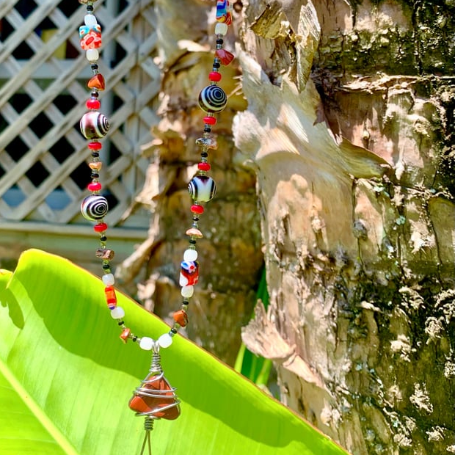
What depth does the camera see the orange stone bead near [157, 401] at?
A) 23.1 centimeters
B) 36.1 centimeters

B)

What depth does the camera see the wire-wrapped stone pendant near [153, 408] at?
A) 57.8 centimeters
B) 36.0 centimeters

B)

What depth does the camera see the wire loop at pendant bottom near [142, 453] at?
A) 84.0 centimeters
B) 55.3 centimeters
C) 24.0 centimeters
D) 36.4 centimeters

D)

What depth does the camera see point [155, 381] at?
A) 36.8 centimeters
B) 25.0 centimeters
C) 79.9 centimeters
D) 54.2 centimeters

A)

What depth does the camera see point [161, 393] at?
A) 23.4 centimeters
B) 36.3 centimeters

B)

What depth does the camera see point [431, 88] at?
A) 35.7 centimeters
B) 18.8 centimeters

A)

